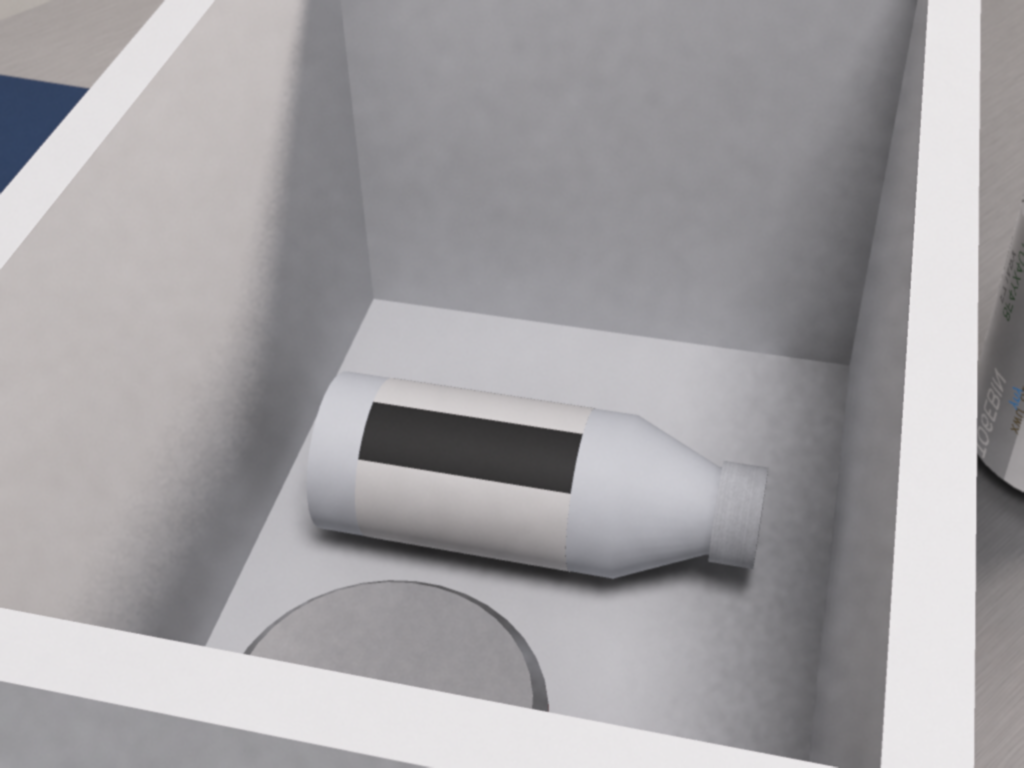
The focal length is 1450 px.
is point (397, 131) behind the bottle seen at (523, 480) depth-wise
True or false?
True
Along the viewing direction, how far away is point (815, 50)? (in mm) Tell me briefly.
It's about 431 mm away.
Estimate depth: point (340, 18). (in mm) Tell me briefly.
460 mm.
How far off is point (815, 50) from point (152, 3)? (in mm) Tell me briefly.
About 404 mm, straight-line.
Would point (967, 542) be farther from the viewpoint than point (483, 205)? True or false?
False
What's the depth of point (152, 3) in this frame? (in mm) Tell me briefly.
Estimated at 718 mm.
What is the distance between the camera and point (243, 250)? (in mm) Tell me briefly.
Approximately 409 mm.
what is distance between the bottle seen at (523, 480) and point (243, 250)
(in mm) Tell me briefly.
That's roughly 103 mm.
